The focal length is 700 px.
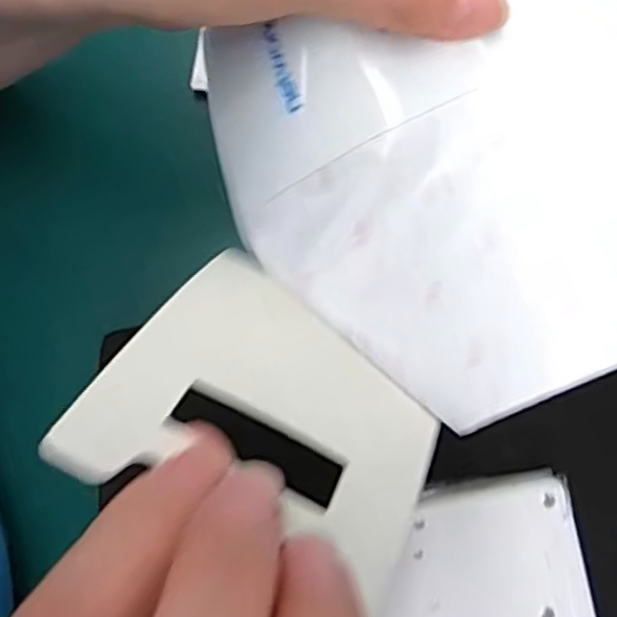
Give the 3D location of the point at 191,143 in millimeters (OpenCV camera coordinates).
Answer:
(-57, -86, 351)

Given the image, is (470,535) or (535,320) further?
(470,535)

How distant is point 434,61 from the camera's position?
186 mm

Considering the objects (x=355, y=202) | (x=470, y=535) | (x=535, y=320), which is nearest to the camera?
(x=535, y=320)

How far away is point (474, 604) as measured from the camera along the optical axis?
25.1 cm

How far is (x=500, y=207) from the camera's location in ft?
0.594

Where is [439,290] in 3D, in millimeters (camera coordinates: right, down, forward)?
(36, -6, 183)

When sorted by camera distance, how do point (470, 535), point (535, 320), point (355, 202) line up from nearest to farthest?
point (535, 320), point (355, 202), point (470, 535)

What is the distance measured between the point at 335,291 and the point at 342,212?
2.2 cm

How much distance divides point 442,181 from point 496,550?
5.38 inches

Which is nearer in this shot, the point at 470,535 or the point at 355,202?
the point at 355,202

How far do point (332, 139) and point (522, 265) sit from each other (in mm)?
64

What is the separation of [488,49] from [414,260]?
0.063 metres

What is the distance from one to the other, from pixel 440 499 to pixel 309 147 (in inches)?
5.30

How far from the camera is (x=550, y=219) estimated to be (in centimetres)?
17.6

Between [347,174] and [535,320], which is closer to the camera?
[535,320]

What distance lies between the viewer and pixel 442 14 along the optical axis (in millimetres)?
174

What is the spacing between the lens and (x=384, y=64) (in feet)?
0.618

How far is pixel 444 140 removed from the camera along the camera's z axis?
0.611ft

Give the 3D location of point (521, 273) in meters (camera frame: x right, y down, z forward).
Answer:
(0.056, -0.010, 0.176)

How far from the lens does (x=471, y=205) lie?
0.602 feet

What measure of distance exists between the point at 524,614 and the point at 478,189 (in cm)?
15.0

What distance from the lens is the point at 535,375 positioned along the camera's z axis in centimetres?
16.7
